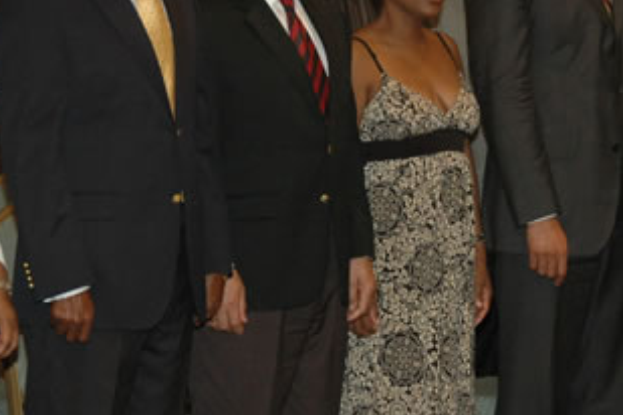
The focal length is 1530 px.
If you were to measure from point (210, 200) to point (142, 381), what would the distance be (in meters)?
0.43

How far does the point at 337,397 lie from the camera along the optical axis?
3.74 m

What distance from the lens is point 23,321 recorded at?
328 cm

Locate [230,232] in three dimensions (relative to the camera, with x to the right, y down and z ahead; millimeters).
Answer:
(-187, 58, 3577)

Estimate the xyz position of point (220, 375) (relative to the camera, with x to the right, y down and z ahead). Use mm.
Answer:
(-210, 390, 3579)

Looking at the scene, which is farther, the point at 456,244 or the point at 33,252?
the point at 456,244

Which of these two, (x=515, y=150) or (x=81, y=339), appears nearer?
(x=81, y=339)

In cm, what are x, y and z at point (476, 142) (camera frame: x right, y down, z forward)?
(58, -23, 538)

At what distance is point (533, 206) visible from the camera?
3921 mm

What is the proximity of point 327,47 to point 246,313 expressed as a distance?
682 mm

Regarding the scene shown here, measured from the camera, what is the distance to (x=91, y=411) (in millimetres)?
3245

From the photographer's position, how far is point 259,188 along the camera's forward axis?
3.57 metres

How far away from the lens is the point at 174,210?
3.31m

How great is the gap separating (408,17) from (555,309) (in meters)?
0.86

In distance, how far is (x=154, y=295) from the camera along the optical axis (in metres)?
3.28

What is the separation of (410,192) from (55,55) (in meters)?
1.08

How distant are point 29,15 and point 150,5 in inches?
12.0

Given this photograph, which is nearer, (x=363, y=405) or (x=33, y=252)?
(x=33, y=252)

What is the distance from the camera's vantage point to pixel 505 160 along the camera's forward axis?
3946 millimetres

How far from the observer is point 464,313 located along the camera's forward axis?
3976 mm

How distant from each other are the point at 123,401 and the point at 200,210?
1.47 feet
